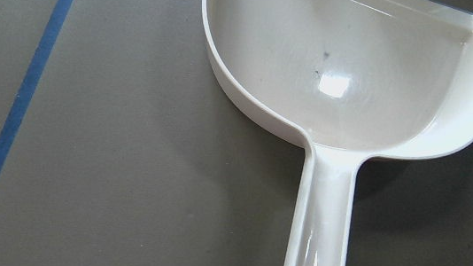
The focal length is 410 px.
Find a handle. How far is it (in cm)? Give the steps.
Location: (316, 255)
Opposite edges: (286, 253), (344, 261)
Apparent size = sqrt((344 - 286)**2 + (261 - 253)**2) = 59 px
True size ~ 3.1 cm
Distance = focal length * true size / apparent size = 410 * 3.1 / 59 = 21.5 cm
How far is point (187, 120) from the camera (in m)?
0.30
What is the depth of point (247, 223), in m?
0.29
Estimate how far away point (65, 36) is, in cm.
29.8
